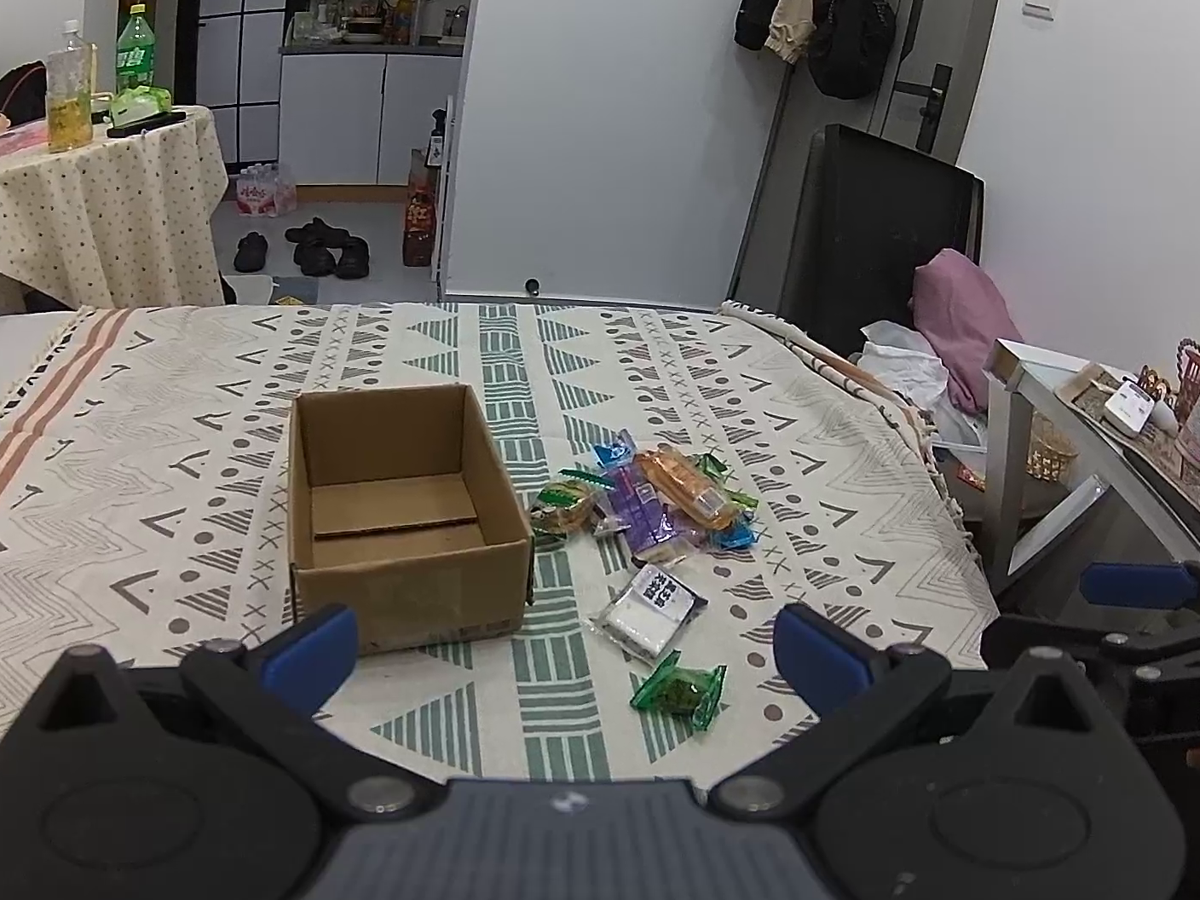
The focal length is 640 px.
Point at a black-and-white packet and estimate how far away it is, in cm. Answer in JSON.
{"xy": [647, 604], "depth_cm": 47.4}
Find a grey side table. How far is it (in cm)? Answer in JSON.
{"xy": [1087, 418], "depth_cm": 42.1}
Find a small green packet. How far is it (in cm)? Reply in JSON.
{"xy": [677, 691], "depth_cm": 41.2}
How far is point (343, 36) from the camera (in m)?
2.280
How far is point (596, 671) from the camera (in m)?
0.442
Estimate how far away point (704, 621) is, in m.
0.488
